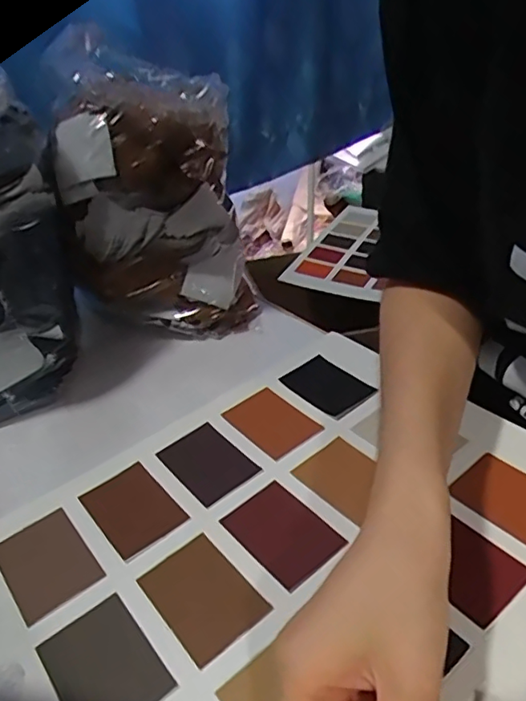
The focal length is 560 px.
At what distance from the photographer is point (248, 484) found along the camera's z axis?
375mm

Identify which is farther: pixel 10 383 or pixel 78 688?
pixel 10 383

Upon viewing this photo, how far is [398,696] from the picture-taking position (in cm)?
21.9

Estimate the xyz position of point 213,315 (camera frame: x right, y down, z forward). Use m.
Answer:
(-0.047, -0.034, 0.535)

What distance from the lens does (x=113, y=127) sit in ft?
1.459

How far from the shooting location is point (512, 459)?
371 mm

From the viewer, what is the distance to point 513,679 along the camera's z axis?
262mm

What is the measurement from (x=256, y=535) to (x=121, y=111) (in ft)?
1.133

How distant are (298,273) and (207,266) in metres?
0.617

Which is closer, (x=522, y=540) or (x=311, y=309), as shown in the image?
(x=522, y=540)

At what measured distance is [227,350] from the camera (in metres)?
0.532

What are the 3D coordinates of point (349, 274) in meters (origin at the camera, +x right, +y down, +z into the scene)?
(0.171, -0.150, 1.104)

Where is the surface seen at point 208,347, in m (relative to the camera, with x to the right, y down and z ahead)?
(-0.052, -0.003, 0.532)

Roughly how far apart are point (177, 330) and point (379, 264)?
226 millimetres

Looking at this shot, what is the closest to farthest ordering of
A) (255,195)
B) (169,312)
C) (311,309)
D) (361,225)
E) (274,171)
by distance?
(169,312) → (311,309) → (361,225) → (274,171) → (255,195)

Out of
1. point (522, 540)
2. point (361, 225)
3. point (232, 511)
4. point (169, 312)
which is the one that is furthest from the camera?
point (361, 225)

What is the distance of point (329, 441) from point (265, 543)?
0.094 m

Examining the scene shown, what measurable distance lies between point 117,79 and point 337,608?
41.7 centimetres

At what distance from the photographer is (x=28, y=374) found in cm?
45.9

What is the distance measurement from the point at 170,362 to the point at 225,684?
30.1 cm

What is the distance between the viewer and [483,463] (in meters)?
0.370

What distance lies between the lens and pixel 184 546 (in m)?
0.339

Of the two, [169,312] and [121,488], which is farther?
[169,312]
